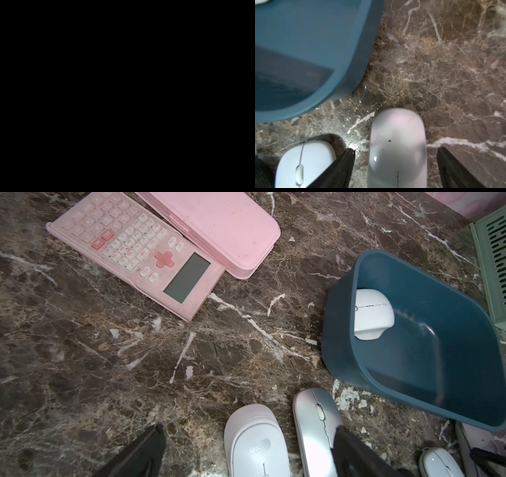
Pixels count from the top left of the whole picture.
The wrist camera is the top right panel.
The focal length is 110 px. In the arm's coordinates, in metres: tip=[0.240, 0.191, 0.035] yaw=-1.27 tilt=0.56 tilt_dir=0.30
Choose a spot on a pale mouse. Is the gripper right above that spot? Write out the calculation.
Pale mouse: pixel (398, 146)
Going straight down, the gripper lands at: (395, 153)
Offset right in the image ≈ 0.003 m
Offset up in the image ≈ 0.005 m
Image right, in the arm's axes = (cos(yaw), sin(yaw)) = (cos(-1.27), sin(-1.27)) = (0.296, -0.955)
Image up, in the arm's axes = (-sin(yaw), cos(yaw)) = (0.955, 0.296)
Move = offset right × image right + offset up × image up = 0.003 × (0.296, -0.955) + 0.005 × (0.955, 0.296) = (0.006, -0.001) m
Target = tip + move = (0.240, 0.191) + (0.006, -0.001) = (0.246, 0.190) m
Distance to move = √(0.006² + (-0.001)²) = 0.006 m
Lined up (within 0.02 m)? 0.006 < 0.02, so yes
